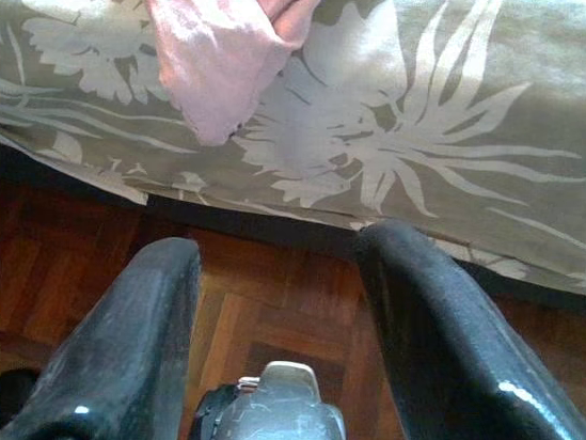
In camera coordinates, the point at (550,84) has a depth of 8.3 inches.
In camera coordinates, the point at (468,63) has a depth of 8.4 inches.
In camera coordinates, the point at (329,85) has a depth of 8.9 inches.
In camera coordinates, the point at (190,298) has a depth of 3.3 inches.
